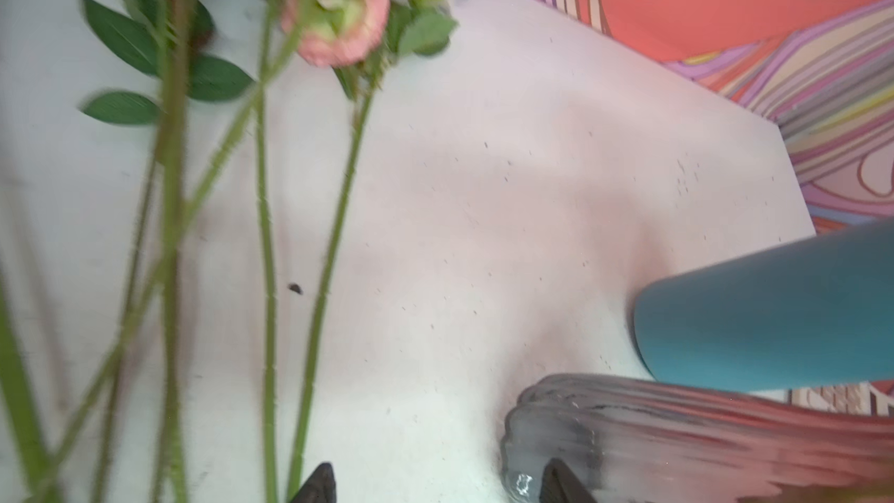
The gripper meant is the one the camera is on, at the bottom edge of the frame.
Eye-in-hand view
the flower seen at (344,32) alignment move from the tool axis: Left 2 inches, up 5 inches
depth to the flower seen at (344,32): 10 inches
